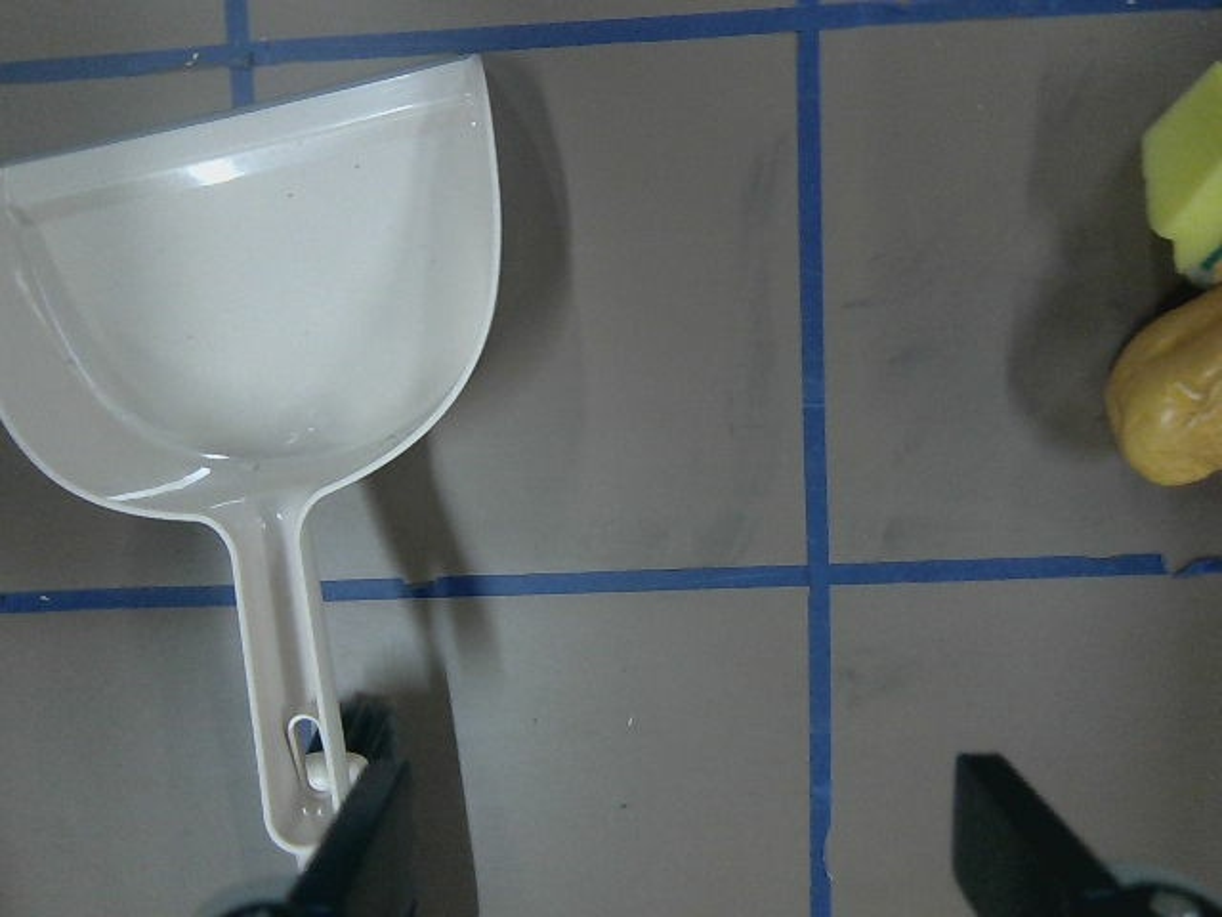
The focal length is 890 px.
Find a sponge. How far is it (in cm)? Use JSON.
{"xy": [1196, 182], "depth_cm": 33.2}
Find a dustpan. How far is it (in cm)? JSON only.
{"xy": [247, 308], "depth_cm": 39.6}
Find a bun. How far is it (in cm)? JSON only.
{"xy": [1167, 392], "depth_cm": 34.3}
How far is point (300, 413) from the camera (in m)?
0.402
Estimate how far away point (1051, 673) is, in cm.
40.5
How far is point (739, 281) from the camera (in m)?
0.387
